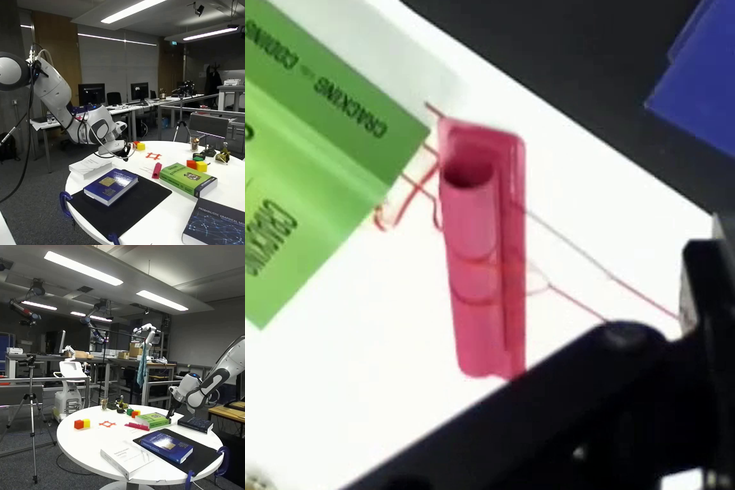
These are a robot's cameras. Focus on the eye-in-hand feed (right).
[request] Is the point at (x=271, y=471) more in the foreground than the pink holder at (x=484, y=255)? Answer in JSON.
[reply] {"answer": false}
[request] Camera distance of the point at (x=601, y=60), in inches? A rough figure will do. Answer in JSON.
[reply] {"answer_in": 13}
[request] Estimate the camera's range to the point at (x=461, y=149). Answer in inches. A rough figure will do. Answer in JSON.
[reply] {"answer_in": 16}
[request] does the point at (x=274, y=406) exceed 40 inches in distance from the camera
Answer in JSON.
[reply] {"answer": false}
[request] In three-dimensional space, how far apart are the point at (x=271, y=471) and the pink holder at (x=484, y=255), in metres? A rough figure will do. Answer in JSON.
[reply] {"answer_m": 0.46}
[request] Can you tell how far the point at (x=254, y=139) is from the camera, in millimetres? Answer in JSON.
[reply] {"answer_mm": 392}
